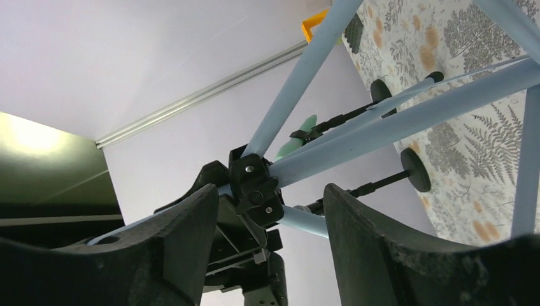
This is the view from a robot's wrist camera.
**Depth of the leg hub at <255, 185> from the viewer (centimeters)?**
19.0 centimeters.

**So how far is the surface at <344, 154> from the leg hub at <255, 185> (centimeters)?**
6.6 centimeters.

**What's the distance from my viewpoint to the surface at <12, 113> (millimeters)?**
717 millimeters.

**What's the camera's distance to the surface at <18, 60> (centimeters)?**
58.2 centimeters.

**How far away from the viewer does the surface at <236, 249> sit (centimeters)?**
23.6 centimeters.

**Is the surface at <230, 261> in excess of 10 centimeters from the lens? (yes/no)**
Yes.

